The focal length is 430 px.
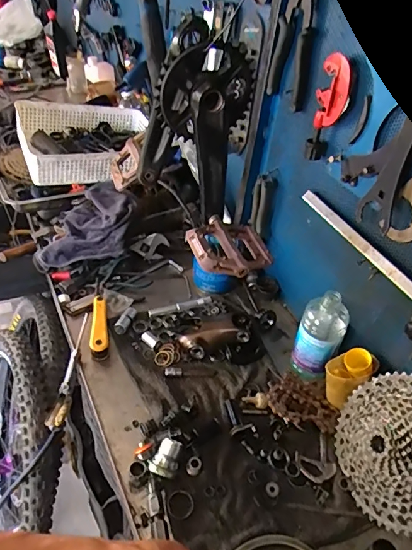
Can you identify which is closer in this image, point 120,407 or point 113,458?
point 113,458

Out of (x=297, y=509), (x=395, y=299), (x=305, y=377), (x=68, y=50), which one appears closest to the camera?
(x=297, y=509)

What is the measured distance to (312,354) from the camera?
72.0 cm

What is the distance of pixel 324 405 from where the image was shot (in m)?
0.707

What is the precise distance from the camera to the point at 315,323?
0.702 m

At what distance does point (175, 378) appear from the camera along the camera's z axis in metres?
0.732

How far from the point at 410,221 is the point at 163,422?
0.458 m

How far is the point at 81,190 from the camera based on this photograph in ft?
3.359

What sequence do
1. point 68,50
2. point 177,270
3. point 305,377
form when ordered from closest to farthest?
1. point 305,377
2. point 177,270
3. point 68,50

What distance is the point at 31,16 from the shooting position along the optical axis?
1.831m

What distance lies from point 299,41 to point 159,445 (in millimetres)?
634

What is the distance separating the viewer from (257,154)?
84.8cm

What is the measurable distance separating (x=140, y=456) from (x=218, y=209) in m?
0.365

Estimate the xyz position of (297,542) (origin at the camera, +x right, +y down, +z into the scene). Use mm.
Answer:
(115, 338, 542)

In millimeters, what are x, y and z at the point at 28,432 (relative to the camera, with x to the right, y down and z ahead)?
(-364, 321, 874)

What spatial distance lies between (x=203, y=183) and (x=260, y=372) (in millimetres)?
356

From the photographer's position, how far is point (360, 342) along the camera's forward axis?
69.7 centimetres

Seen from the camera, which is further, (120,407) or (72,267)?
(72,267)

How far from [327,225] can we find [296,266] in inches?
5.66

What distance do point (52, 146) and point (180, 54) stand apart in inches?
28.41

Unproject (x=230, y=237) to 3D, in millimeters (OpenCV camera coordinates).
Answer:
(35, -54, 613)

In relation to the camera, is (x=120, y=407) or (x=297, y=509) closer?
(x=297, y=509)

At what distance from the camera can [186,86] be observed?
0.509m
